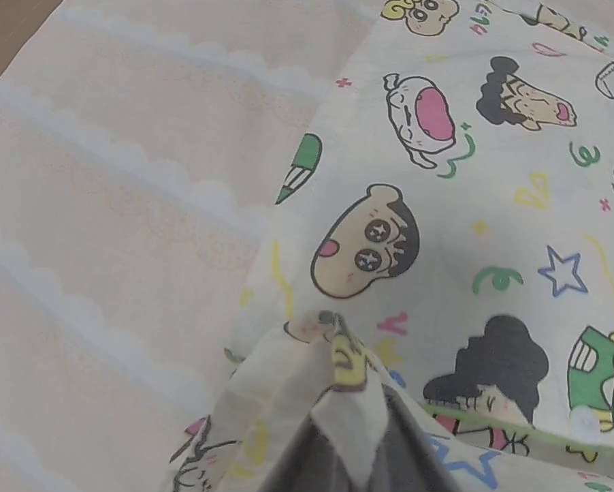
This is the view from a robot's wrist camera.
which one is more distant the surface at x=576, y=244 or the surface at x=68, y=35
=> The surface at x=68, y=35
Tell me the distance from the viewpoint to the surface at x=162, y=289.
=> 15 cm
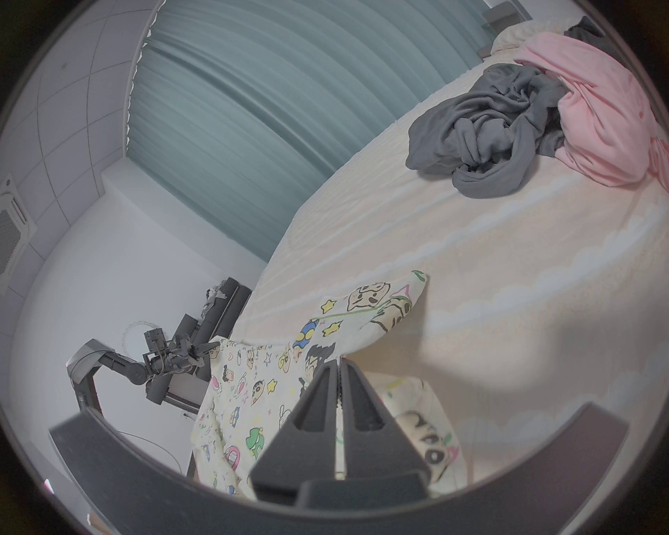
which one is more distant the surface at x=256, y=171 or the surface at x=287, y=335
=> The surface at x=256, y=171
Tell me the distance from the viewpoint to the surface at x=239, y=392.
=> 29 cm
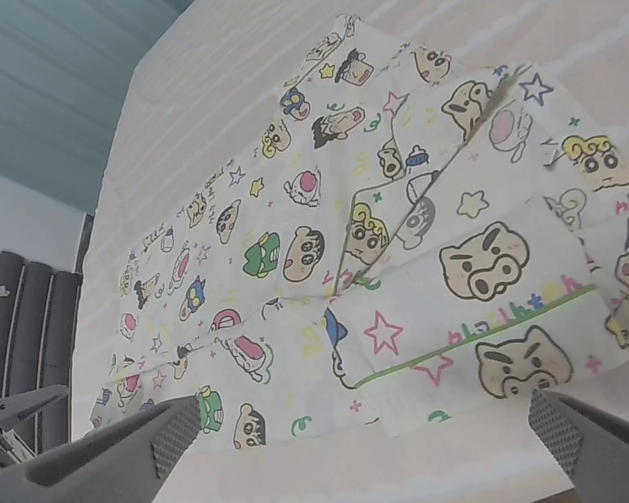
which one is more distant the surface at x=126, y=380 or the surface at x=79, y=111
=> The surface at x=79, y=111
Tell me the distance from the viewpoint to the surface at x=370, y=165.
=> 29 cm
